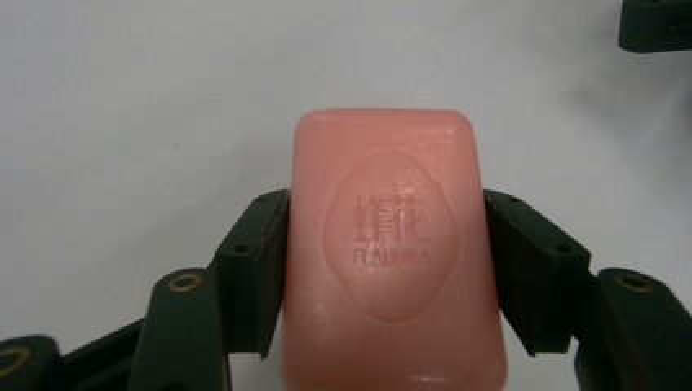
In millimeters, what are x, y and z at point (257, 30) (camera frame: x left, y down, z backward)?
(45, -84, -179)

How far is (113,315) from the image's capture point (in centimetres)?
12.2

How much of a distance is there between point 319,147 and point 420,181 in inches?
0.98

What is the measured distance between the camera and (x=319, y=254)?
0.250ft

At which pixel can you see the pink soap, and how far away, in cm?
(392, 251), 7.6 cm

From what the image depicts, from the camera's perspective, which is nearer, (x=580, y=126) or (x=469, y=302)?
(x=469, y=302)

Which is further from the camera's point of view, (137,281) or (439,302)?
(137,281)

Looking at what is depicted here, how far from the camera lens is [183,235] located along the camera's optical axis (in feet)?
0.45

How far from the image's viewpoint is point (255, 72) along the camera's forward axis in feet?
0.55

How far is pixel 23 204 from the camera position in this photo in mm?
133

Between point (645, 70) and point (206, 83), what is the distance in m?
0.24

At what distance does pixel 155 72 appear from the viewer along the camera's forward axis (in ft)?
0.53

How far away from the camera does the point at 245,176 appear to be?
148mm

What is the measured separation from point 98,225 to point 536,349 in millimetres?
148

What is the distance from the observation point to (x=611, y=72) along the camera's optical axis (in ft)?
0.64

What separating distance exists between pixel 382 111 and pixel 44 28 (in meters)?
0.18

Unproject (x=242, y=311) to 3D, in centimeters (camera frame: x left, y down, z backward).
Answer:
(2.0, 2.2, -6.8)

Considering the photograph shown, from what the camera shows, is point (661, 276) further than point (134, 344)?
Yes
